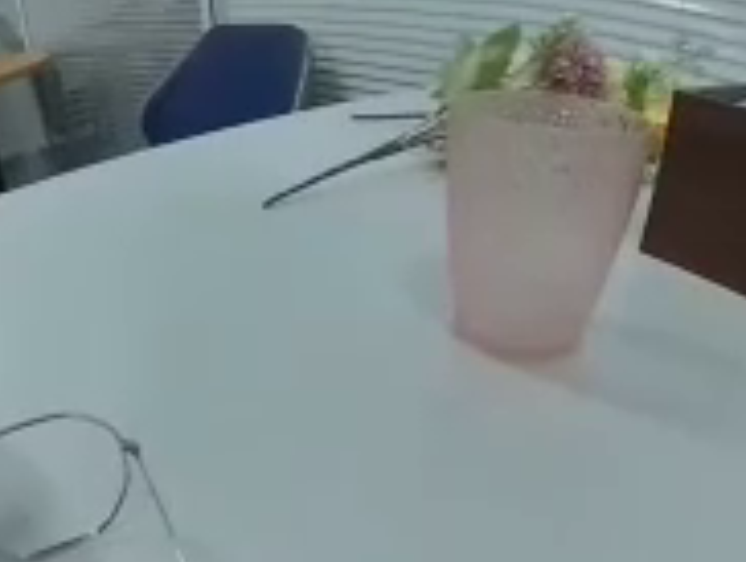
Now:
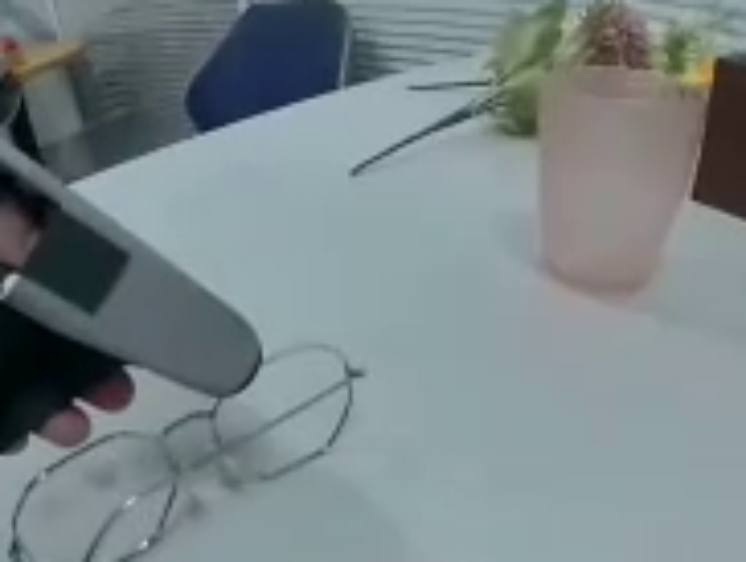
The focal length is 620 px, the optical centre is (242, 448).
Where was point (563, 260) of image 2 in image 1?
[473, 319]
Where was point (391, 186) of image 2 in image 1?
[302, 220]
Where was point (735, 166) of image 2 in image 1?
[692, 214]
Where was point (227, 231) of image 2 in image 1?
[110, 261]
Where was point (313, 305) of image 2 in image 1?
[173, 354]
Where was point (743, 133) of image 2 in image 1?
[704, 177]
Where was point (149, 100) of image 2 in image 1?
[110, 116]
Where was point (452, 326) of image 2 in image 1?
[327, 389]
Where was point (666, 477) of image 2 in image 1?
out of view
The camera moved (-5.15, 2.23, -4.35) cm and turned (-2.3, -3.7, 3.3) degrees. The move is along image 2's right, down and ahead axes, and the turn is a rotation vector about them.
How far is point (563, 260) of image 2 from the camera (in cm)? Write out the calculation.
Match in image 1: (473, 319)
Lens distortion: too large to triangulate
Depth ≈ 28.9 cm
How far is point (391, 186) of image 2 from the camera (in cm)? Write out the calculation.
Match in image 1: (302, 220)
Lens distortion: too large to triangulate
Depth ≈ 41.5 cm
